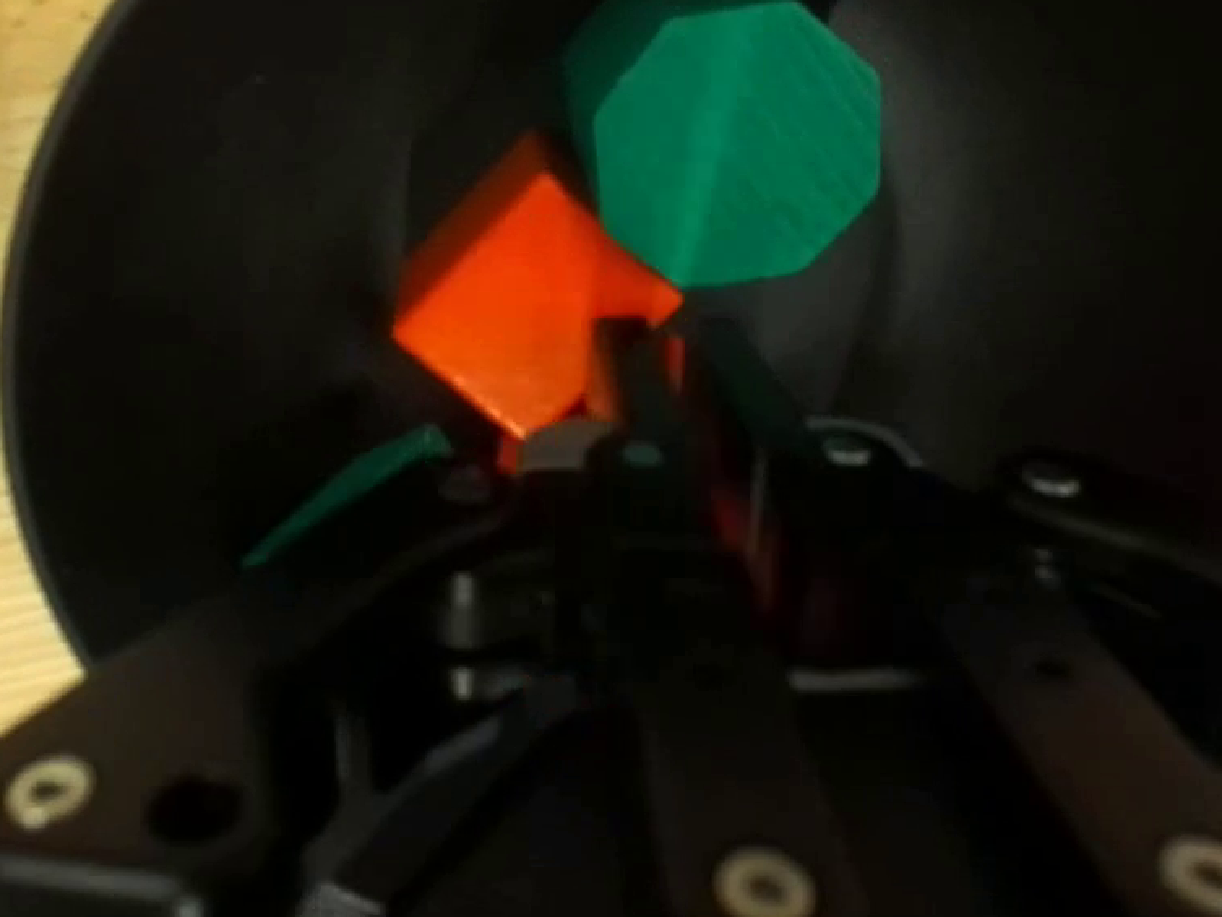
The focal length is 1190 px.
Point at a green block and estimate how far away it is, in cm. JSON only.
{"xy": [718, 91], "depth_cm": 14.6}
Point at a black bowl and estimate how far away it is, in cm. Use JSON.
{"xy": [1122, 286], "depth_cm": 16.9}
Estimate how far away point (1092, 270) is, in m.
0.171
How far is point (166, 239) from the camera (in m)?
0.154
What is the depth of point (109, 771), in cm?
8.2
